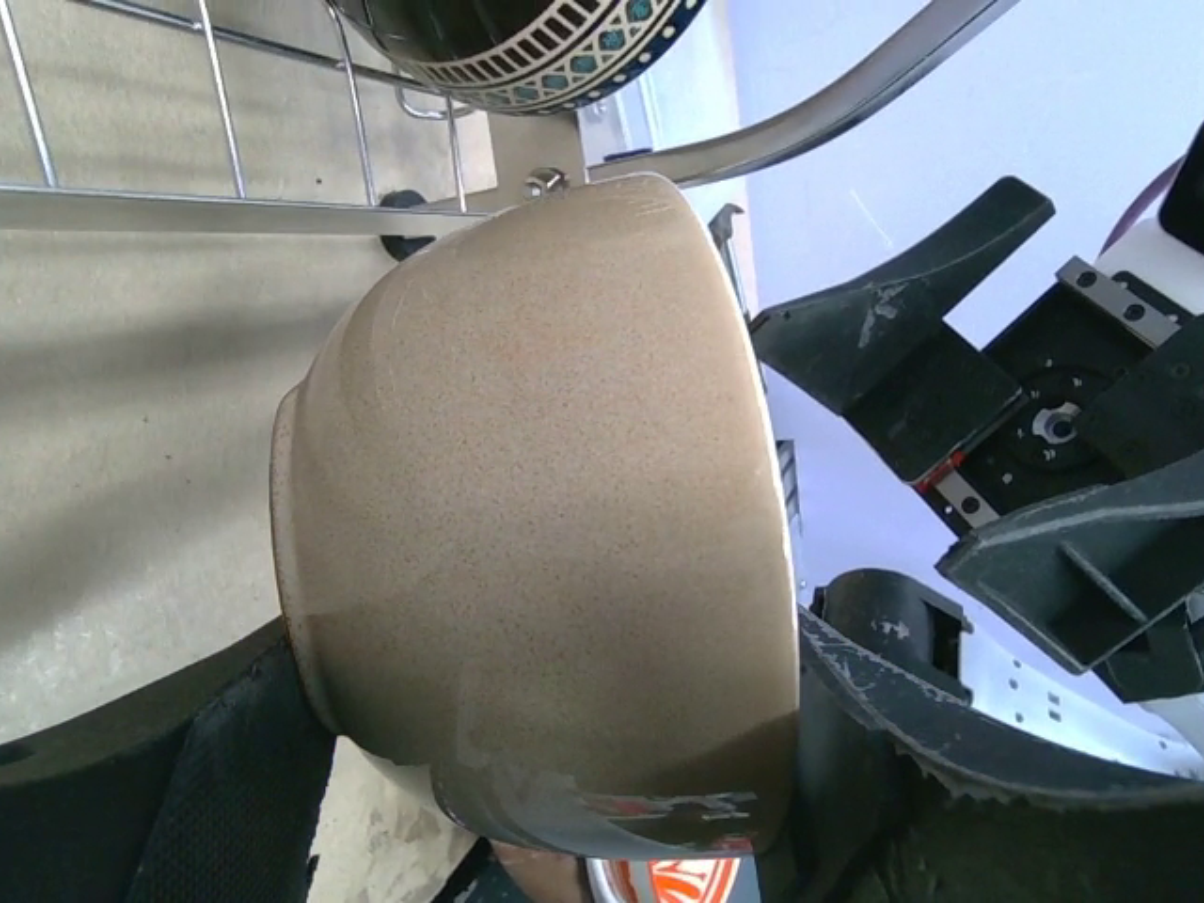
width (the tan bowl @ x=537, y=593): 6.5 centimetres
